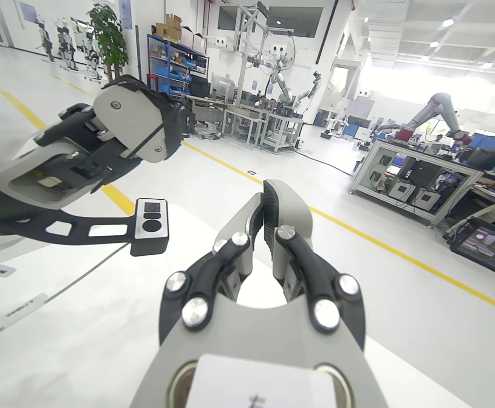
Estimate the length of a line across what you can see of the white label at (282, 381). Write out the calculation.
Real span ≈ 3.5 cm
Edge pixels: (193, 381), (332, 381)
Span in the image = 332 - 193 = 139 px
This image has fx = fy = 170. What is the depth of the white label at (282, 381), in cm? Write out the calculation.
Distance from the camera = focal length × real span / span in the image = 170 × 3.5 / 139 = 4.3 cm
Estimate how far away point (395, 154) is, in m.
2.559
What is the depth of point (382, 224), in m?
2.289
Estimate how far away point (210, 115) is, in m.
3.998
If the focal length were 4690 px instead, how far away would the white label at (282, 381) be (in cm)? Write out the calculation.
Distance from the camera = focal length × real span / span in the image = 4690 × 3.5 / 139 = 118.1 cm
